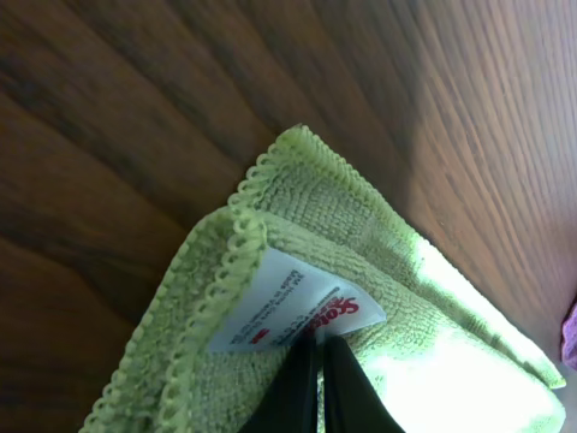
### Find the distance between pixel [230, 193] and the camera.
A. 45 millimetres
B. 74 millimetres
C. 196 millimetres
D. 120 millimetres
B. 74 millimetres

### Q: distance between pixel [563, 280] and pixel [216, 35]?
A. 173 millimetres
B. 311 millimetres
B. 311 millimetres

### How far is pixel [297, 413] to pixel [315, 202]?
A. 40 millimetres
B. 153 millimetres
C. 78 millimetres
A. 40 millimetres

### How far would I have to move to get from pixel [381, 79] to pixel [146, 202] in a straight line?
A. 106 millimetres
B. 60 millimetres
B. 60 millimetres

### Does pixel [563, 280] appear deeper in the image than pixel [297, 413]?
A. Yes
B. No
A. Yes

### Estimate the distance from the camera to pixel [381, 79].
A. 174 millimetres
B. 632 millimetres
C. 91 millimetres
D. 331 millimetres
C. 91 millimetres

### Estimate how far from the lens pixel [216, 35] is.
A. 64 millimetres
B. 113 millimetres
A. 64 millimetres

### Tell me how far into the scene pixel [146, 202] sits, measured from the camera.
A. 64 millimetres
B. 127 millimetres
A. 64 millimetres

